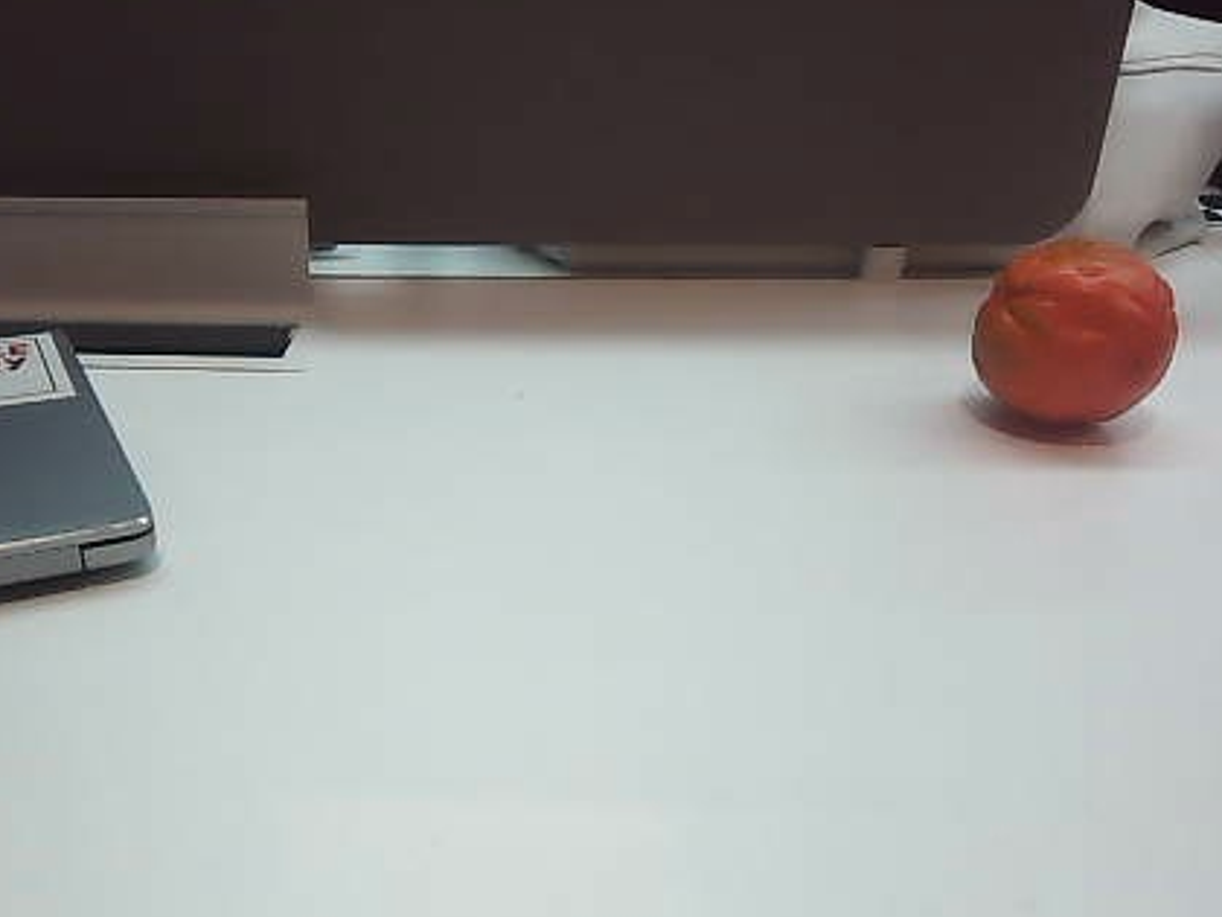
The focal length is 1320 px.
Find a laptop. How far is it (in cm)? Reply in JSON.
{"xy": [13, 490], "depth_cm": 48.0}
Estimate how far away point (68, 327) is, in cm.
71.0
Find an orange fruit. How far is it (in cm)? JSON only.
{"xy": [1075, 330], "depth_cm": 52.7}
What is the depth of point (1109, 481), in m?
0.522
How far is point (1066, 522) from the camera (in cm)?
49.2
